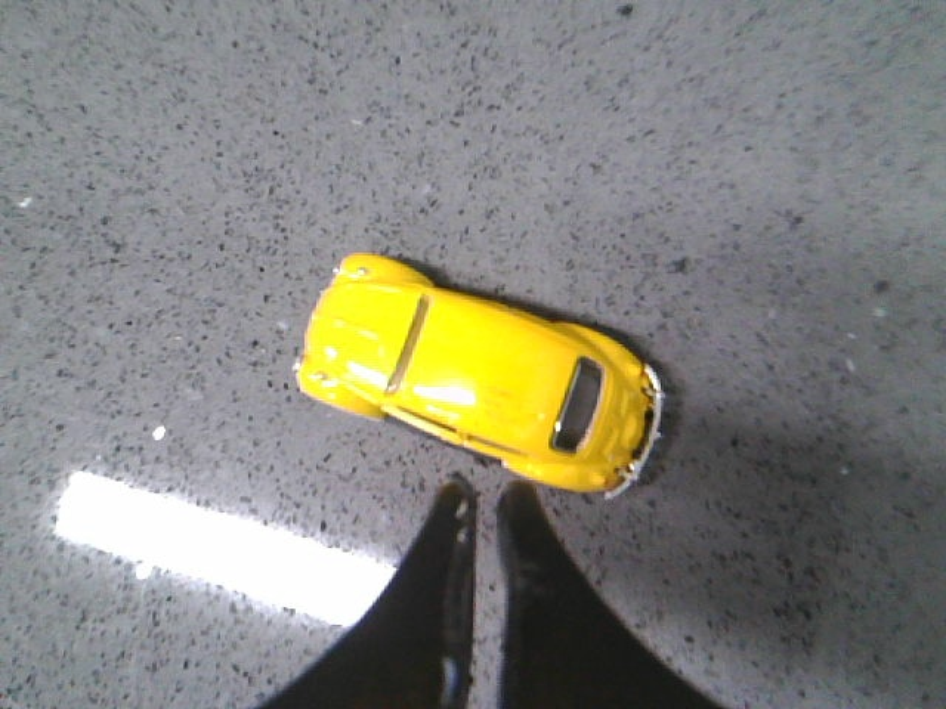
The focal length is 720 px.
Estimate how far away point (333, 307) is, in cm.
21.9
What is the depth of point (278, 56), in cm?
26.0
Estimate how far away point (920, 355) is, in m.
0.22
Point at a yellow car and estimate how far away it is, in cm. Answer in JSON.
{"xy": [540, 395], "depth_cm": 19.7}
